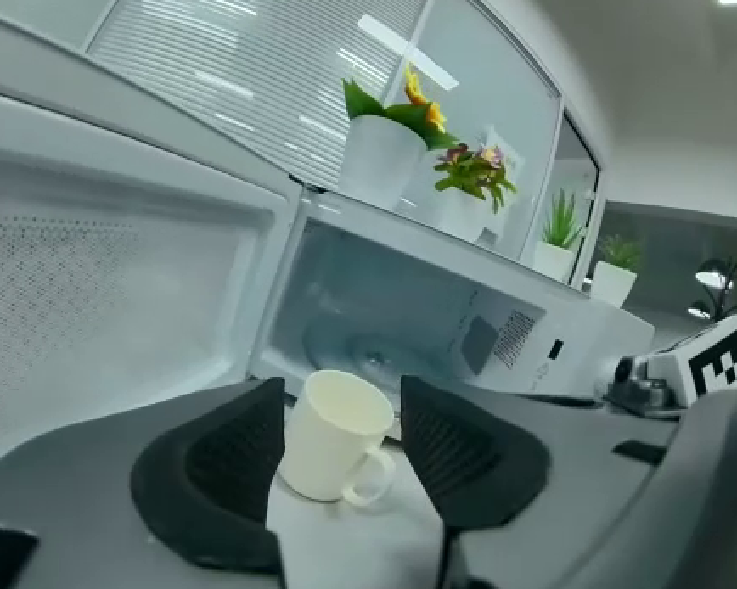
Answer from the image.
Operator: Range to the cup at column 337, row 435?
Robot: 0.180 m
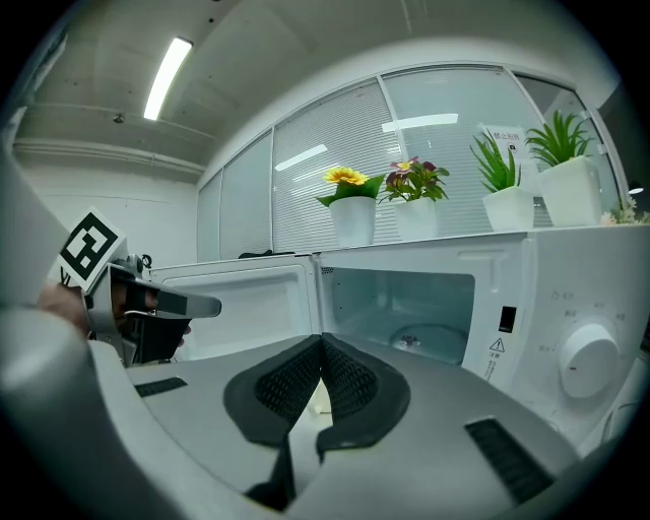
Operator: Range to the spot at column 268, row 336?
Robot: 0.304 m
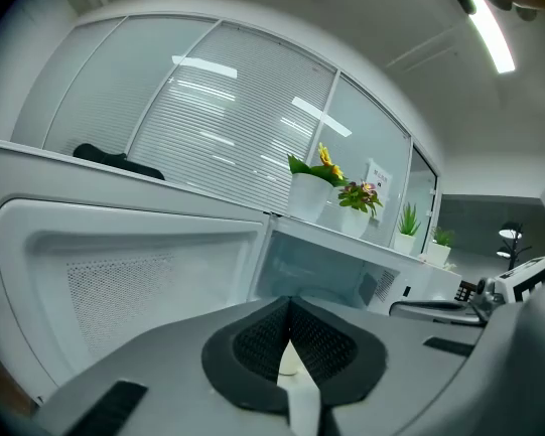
Operator: Range to the spot at column 270, row 201?
Robot: 0.921 m
